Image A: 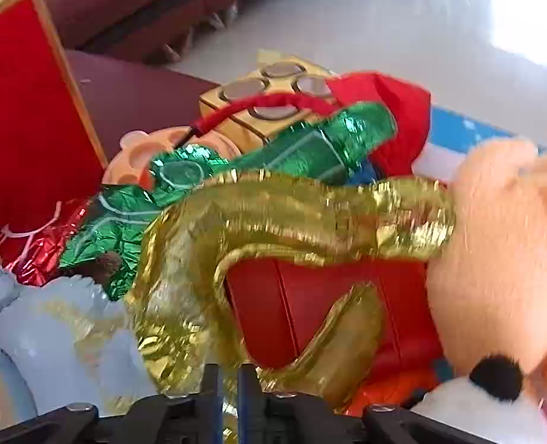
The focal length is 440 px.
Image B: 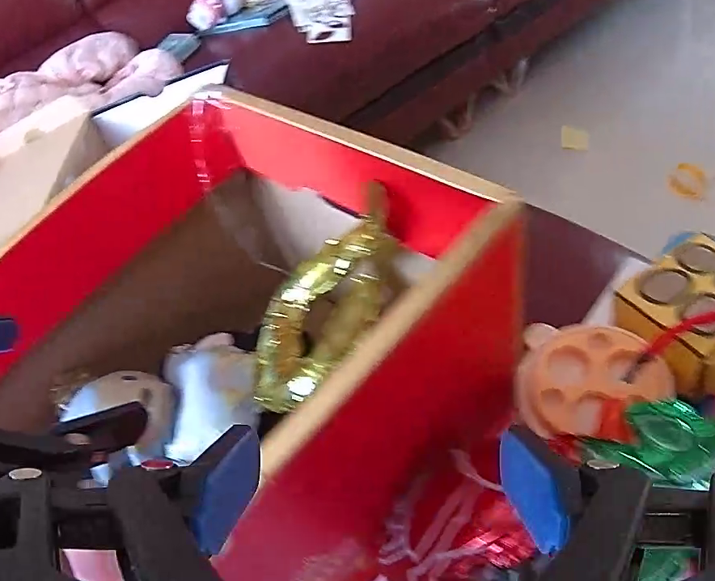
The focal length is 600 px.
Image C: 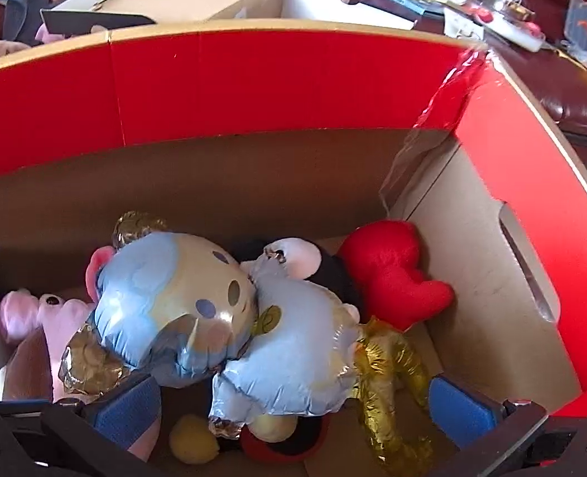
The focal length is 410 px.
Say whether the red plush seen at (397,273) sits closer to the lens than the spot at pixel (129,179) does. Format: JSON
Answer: {"value": false}
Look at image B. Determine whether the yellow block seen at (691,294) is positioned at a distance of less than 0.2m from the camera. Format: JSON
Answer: {"value": false}
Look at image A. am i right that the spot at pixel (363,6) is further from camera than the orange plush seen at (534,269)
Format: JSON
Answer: {"value": true}
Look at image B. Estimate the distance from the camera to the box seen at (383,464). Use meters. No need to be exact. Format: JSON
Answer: {"value_m": 0.29}
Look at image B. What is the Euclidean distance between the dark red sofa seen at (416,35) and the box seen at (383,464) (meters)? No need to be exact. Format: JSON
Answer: {"value_m": 1.12}
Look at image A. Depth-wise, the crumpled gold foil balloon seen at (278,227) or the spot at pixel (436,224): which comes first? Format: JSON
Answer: {"value": "crumpled gold foil balloon seen at (278,227)"}
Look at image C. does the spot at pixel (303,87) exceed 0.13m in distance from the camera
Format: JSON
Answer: {"value": true}
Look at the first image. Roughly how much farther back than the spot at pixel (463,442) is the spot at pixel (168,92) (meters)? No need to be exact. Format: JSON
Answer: {"value_m": 0.47}
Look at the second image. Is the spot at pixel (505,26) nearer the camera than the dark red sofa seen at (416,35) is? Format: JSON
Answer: {"value": false}
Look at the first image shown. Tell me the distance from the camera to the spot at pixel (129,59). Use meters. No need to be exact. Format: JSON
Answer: {"value_m": 1.16}
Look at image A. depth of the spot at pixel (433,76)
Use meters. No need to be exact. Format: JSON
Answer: {"value_m": 1.29}
